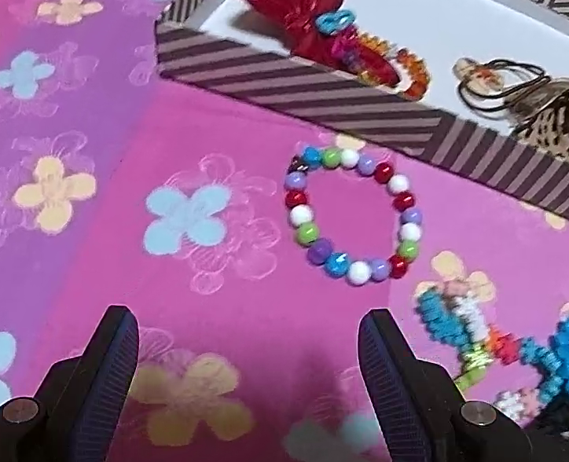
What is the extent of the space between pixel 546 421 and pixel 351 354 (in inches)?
3.46

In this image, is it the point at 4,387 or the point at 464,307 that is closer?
the point at 4,387

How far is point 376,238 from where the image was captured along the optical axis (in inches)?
8.37

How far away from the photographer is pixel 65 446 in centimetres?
6.9

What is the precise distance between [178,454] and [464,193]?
0.180 m

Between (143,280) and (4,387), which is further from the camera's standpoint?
(143,280)

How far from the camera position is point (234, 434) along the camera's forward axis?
15.9 centimetres

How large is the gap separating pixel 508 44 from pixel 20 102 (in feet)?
1.104

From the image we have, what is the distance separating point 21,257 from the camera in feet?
0.590

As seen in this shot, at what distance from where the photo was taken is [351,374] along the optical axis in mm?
177

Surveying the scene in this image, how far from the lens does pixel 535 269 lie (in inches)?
8.55

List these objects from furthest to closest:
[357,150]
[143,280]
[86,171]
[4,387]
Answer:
[357,150] > [86,171] > [143,280] > [4,387]

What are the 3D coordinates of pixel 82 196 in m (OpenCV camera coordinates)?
(-0.089, -0.015, 0.200)

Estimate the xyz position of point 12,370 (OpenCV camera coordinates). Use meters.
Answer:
(-0.100, 0.054, 0.155)

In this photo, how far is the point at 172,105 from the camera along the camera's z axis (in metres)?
0.238

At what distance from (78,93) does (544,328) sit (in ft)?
0.856

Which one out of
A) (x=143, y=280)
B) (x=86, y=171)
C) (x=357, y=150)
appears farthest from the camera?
(x=357, y=150)

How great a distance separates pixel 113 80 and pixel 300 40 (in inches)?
4.10

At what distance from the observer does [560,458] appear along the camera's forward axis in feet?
0.231

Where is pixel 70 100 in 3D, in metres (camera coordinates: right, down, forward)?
(-0.112, -0.068, 0.230)

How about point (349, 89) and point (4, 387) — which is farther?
point (349, 89)

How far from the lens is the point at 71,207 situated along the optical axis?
0.196 meters

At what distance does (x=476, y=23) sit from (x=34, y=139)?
0.319 m
